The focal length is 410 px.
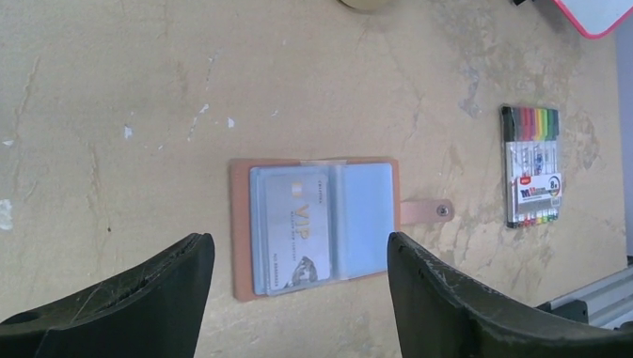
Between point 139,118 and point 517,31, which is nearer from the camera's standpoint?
point 139,118

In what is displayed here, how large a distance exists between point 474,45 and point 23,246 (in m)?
0.44

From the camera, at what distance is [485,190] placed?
0.45 meters

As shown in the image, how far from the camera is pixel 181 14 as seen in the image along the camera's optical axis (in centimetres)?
28.2

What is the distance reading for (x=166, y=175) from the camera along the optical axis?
0.907 ft

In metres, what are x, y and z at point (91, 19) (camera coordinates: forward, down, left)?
(0.254, -0.101, 0.143)

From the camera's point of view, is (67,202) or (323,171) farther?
(323,171)

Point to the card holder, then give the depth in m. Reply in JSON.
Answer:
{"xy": [365, 220], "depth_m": 0.349}

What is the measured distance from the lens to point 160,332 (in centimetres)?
9.7

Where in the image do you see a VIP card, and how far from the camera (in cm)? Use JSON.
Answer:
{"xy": [292, 226], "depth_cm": 31.3}

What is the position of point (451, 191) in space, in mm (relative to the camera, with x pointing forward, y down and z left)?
(421, 13, -141)

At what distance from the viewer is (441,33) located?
1.360 feet

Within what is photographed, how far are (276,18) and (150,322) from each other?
0.28 m

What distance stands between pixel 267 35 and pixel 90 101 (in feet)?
0.45

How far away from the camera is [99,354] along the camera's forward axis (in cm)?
7.0

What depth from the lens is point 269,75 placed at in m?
0.32

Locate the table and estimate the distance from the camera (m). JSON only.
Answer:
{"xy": [103, 85], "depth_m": 0.258}

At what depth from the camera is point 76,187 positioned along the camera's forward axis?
250mm

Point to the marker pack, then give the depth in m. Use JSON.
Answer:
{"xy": [531, 167], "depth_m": 0.470}

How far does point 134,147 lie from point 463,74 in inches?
13.23

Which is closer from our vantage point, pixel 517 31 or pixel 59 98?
pixel 59 98
